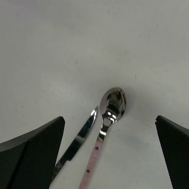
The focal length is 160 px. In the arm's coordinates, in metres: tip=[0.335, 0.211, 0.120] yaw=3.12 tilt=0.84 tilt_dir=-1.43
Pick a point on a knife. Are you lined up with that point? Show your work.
Knife: pixel (77, 139)
Where the gripper would land, going straight down: (121, 105)
Offset right in the image: about -0.077 m
Offset up in the image: about -0.063 m
Image right, in the arm's axes = (cos(yaw), sin(yaw)) = (cos(3.12), sin(3.12)) = (-1.000, 0.022)
Image up, in the arm's axes = (-sin(yaw), cos(yaw)) = (-0.022, -1.000)
Move = offset right * image right + offset up * image up = -0.077 * (-1.000, 0.022) + (-0.063) * (-0.022, -1.000) = (0.078, 0.061) m
Goal = tip + move = (0.335, 0.211) + (0.078, 0.061) = (0.413, 0.272) m
Length of the move = sqrt(0.078^2 + 0.061^2) = 0.099 m
Lined up (within 0.02 m)? 0.099 >= 0.02, so no
